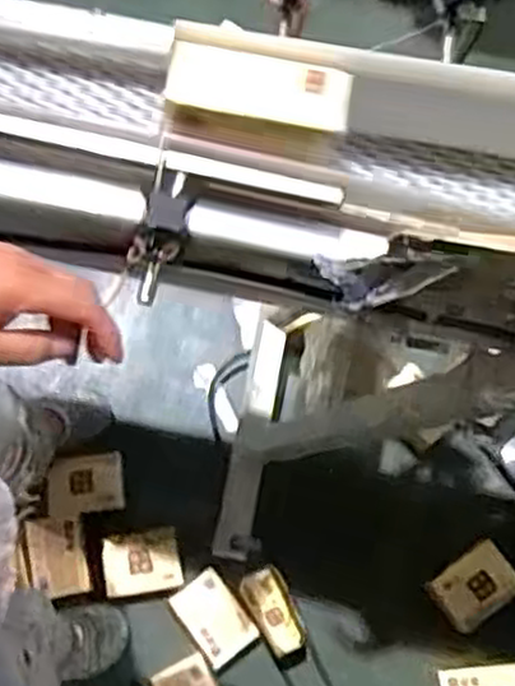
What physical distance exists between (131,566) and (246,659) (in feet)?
0.741

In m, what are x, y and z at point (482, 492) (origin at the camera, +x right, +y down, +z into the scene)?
(0.364, 0.243, 1.471)

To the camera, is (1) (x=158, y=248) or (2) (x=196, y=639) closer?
(1) (x=158, y=248)

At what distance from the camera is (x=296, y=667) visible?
135.0 centimetres

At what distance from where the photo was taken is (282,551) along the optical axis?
5.009 feet

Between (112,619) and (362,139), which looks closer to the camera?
(362,139)

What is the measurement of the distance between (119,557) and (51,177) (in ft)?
2.650

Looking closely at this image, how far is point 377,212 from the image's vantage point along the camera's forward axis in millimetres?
670

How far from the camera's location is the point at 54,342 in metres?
0.480

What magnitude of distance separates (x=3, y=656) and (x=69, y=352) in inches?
35.26

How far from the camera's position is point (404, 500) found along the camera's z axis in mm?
1515

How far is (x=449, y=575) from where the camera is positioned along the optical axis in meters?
1.362

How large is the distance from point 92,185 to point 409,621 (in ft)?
3.541

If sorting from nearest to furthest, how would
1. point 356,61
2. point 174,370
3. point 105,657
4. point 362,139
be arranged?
point 356,61
point 362,139
point 105,657
point 174,370

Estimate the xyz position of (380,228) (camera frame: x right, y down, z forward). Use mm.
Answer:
(93, -87, 672)

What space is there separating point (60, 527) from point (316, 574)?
46.1 centimetres

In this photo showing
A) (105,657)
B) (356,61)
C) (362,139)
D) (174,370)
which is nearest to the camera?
(356,61)

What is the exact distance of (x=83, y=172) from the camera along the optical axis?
650 mm

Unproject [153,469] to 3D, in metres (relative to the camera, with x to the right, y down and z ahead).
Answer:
(-0.165, 0.199, 1.371)

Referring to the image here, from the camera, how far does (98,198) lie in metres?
0.649

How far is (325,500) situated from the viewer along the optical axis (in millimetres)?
1530

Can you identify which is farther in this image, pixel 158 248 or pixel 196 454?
pixel 196 454

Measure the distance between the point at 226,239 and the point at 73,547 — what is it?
0.808m
